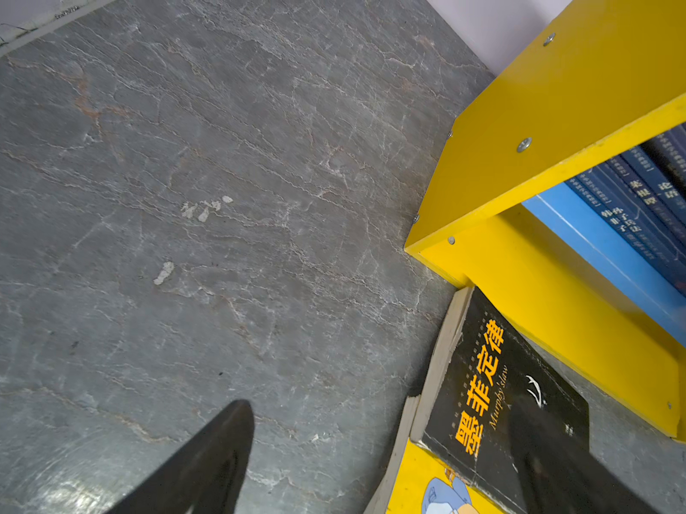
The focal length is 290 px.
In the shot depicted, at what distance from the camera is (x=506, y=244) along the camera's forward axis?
1.092 feet

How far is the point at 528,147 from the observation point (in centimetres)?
17.8

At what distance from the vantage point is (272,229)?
258 mm

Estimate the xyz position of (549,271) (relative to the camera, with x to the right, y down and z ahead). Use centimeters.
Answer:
(26.9, 1.8, 34.9)

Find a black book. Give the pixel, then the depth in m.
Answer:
(493, 390), 0.260 m

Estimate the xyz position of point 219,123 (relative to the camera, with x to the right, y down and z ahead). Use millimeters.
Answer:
(-106, -109, 264)

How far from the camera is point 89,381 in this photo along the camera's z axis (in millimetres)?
200

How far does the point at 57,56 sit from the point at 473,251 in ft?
1.27

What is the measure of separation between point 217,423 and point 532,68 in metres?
0.32

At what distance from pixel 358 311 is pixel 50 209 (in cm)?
22.6

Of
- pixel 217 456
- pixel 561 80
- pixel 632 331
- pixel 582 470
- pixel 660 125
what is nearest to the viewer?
pixel 582 470

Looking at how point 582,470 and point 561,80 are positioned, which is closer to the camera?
point 582,470

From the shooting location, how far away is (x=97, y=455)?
0.635ft

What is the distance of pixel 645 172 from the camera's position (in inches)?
6.03

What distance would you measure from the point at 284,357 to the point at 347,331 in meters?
0.06

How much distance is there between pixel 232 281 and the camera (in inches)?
9.40

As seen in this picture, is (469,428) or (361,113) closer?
(469,428)

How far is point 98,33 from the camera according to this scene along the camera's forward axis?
250 mm
